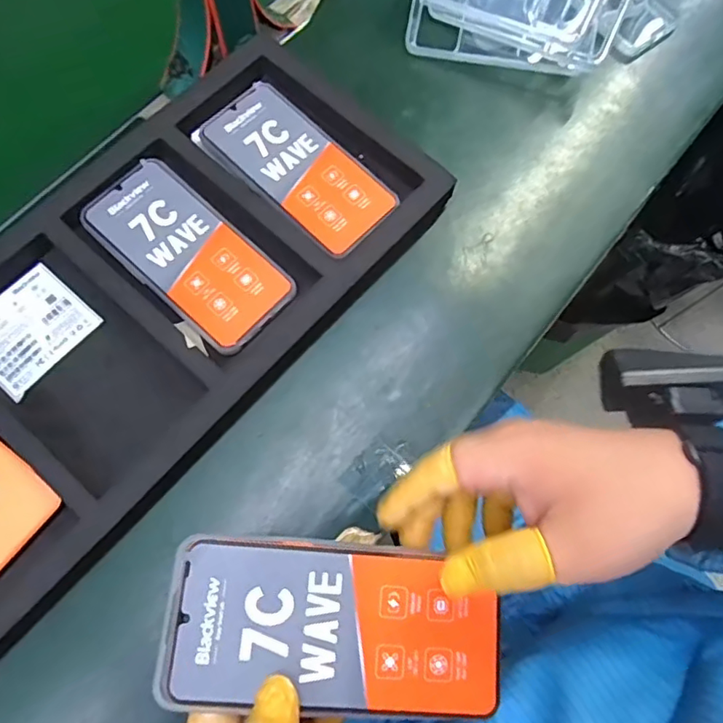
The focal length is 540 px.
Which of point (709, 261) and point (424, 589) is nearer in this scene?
point (424, 589)

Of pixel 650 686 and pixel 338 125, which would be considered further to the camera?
pixel 338 125

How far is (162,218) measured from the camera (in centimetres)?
42.3

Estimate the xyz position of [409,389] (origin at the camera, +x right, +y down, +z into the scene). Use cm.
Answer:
(3.7, 2.2, 41.3)

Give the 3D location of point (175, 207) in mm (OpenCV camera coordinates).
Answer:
(-146, -121, 426)

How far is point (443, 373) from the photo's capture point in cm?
41.9

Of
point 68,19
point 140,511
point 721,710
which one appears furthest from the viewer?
point 68,19

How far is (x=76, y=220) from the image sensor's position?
415mm

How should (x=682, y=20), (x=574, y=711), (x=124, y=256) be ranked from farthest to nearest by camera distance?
(x=682, y=20) → (x=124, y=256) → (x=574, y=711)

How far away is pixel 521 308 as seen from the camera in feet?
1.46

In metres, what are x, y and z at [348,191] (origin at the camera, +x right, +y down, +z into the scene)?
(-0.011, -0.138, 0.438)

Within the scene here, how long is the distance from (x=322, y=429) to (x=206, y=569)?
14.9cm

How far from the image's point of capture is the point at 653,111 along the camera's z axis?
505 millimetres

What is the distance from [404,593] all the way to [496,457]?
85 mm

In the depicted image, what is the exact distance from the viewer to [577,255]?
0.46 m

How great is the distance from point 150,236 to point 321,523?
0.25 meters

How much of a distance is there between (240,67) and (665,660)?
511mm

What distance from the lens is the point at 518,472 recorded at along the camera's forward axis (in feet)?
0.86

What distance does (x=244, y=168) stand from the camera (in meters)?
0.44

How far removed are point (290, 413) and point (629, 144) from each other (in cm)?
39.0

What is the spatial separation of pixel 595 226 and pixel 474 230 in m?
0.10

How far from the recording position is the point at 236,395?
386 millimetres
